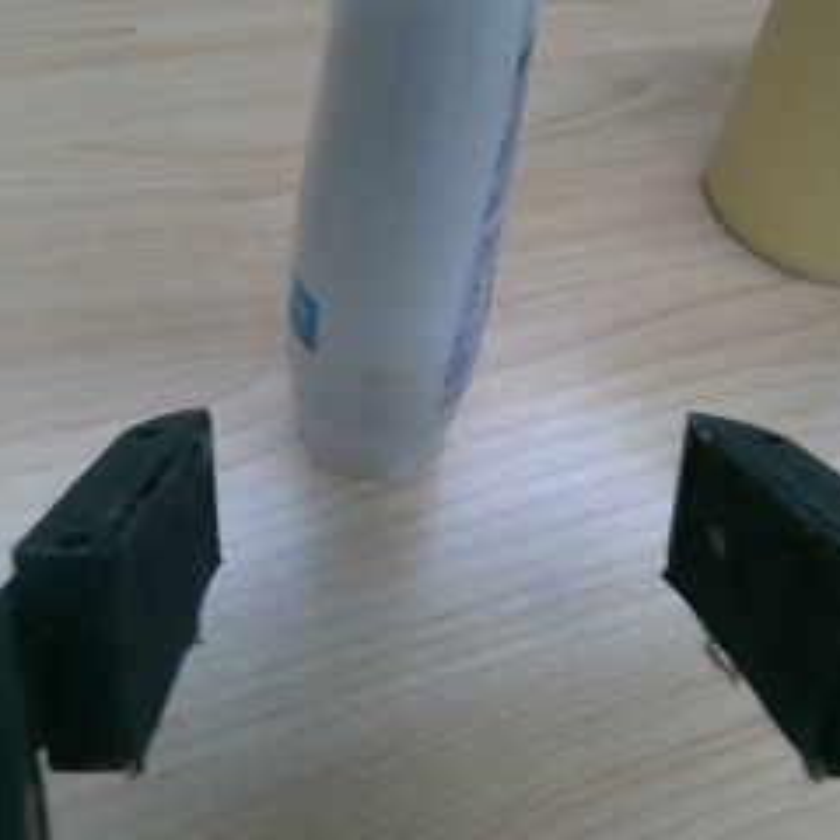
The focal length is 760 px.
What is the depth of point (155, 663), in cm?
8.0
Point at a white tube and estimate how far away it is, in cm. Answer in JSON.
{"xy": [414, 145], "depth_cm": 10.4}
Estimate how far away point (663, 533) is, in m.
0.170
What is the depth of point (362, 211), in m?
0.112
